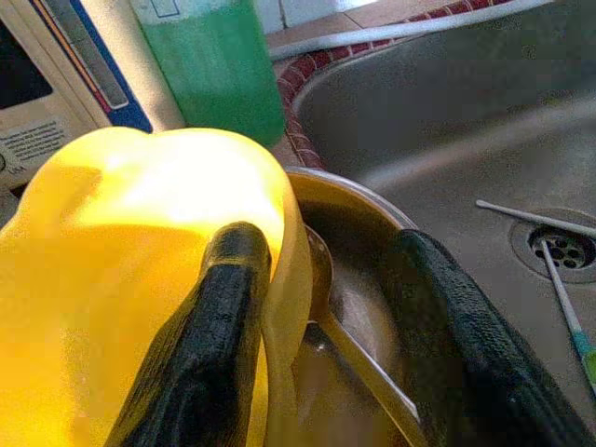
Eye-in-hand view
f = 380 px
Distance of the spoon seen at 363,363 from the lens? 124 millimetres
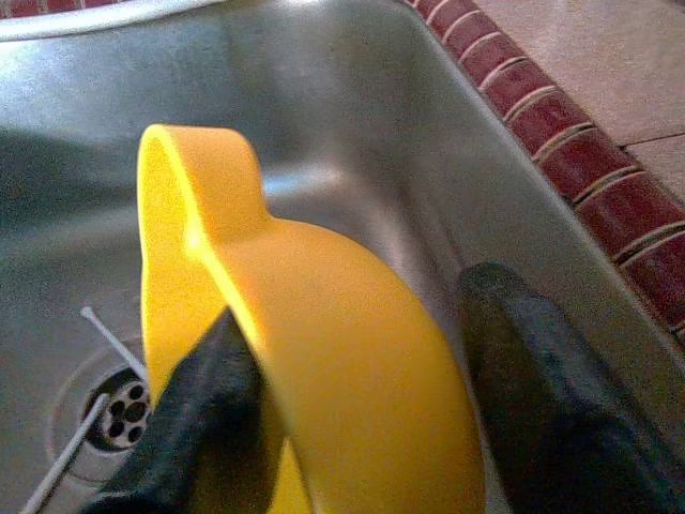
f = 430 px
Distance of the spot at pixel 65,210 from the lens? 297 millimetres
